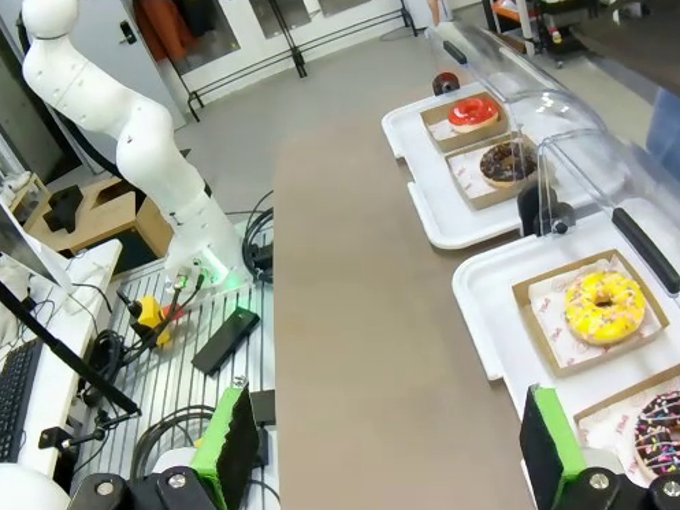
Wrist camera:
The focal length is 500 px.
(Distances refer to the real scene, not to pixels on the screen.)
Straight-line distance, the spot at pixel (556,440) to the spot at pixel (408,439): 43 centimetres.
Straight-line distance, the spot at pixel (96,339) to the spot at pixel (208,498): 106 centimetres.
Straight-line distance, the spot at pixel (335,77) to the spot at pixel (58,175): 281 centimetres.
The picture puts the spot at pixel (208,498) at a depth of 9 centimetres.
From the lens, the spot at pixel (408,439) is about 50 centimetres away.
